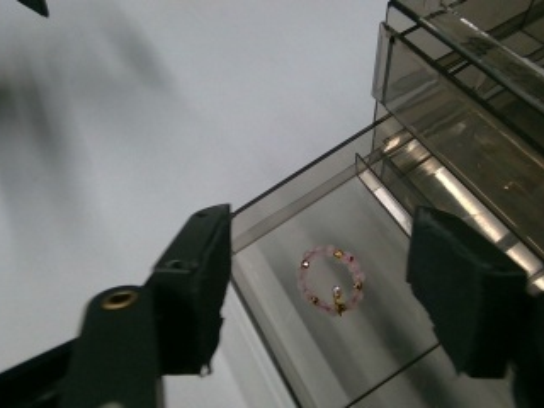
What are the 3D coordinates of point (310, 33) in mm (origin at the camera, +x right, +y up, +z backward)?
(28, 125, -270)

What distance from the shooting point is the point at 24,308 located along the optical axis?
20.0 cm

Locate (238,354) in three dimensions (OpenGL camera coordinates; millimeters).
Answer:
(-15, -69, -170)

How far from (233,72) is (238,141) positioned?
64 millimetres

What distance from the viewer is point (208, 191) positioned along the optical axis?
21.7 cm

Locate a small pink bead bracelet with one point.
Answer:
(332, 279)

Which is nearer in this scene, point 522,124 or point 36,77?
point 522,124

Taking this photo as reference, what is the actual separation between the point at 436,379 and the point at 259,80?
0.204 m

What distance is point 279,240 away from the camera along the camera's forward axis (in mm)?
194

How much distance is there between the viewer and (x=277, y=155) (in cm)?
22.1

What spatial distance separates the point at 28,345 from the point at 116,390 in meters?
0.180

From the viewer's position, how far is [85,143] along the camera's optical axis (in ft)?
0.826

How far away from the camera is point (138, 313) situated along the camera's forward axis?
0.064m

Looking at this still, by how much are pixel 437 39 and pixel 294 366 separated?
0.453 ft

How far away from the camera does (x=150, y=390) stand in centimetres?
4.9

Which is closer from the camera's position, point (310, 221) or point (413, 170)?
point (413, 170)

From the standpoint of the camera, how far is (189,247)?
3.03 inches
